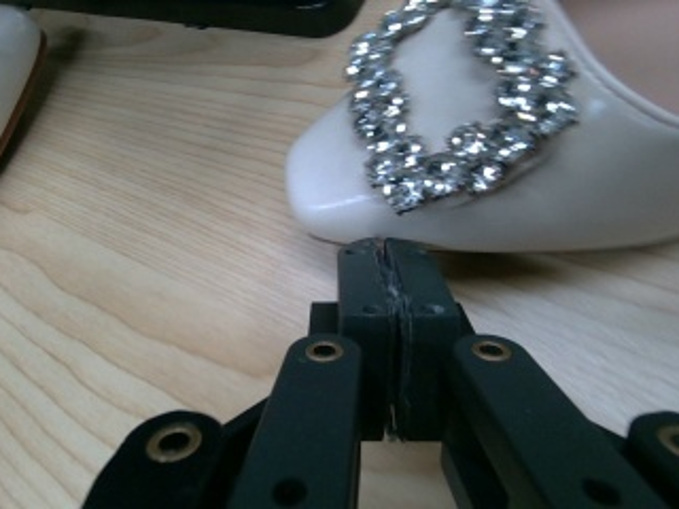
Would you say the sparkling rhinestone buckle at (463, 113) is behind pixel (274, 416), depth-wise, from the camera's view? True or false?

True

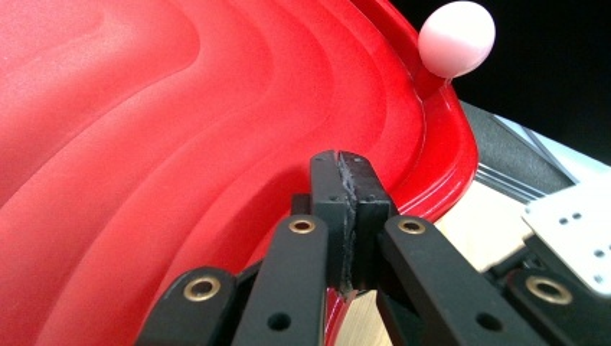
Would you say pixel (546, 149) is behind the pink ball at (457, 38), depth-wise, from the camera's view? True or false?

True

